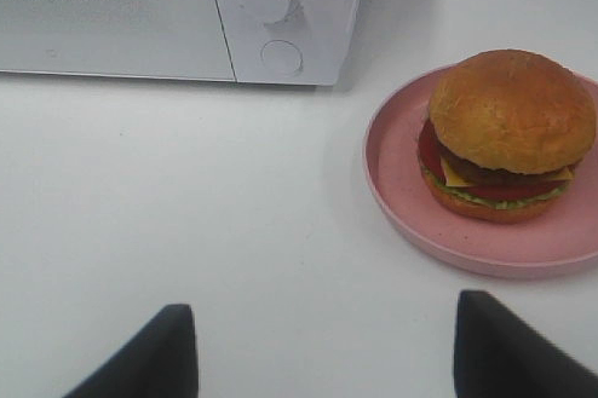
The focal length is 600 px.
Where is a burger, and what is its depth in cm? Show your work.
Position in the image: (509, 132)
Edge pixels: (483, 219), (531, 53)
Span in the image = √((531 − 483)² + (219 − 53)²) = 173 px
True span ≈ 11.4 cm
Distance from the camera = focal length × true span ÷ span in the image = 600 × 11.4 ÷ 173 = 39.5 cm
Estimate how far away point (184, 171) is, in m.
0.49
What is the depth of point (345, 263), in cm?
42.2
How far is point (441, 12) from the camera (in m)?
0.60
